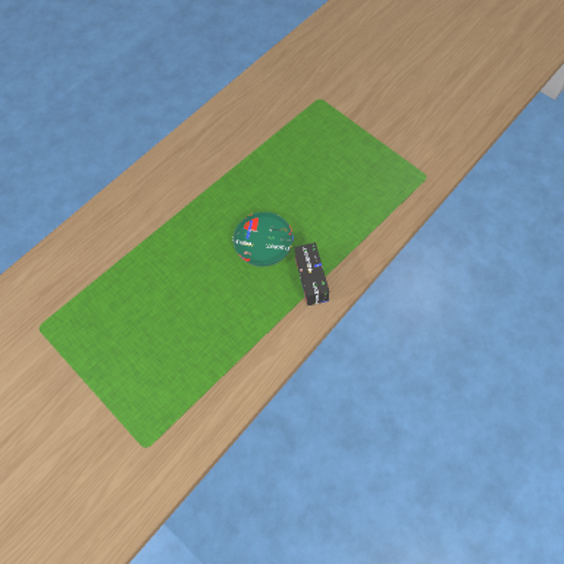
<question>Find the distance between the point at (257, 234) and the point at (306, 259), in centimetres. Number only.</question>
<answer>12</answer>
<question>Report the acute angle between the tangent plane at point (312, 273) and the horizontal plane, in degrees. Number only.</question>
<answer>1</answer>
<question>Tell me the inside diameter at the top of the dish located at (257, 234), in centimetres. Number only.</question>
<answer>10</answer>
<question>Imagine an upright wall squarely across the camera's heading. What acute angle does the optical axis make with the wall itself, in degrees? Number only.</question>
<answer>24</answer>
